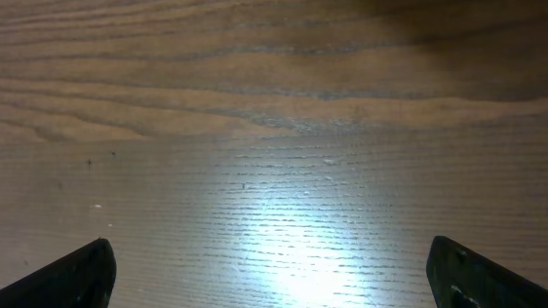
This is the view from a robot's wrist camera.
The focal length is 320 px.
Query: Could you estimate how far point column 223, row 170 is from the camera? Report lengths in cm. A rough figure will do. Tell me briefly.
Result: 21 cm, roughly.
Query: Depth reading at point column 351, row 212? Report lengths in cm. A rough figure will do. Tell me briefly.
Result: Maybe 20 cm.
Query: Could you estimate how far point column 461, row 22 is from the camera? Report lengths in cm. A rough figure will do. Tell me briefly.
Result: Around 16 cm.
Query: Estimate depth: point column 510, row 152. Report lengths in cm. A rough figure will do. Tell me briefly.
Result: Roughly 17 cm.
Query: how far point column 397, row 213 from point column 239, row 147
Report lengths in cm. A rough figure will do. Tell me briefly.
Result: Close to 11 cm.
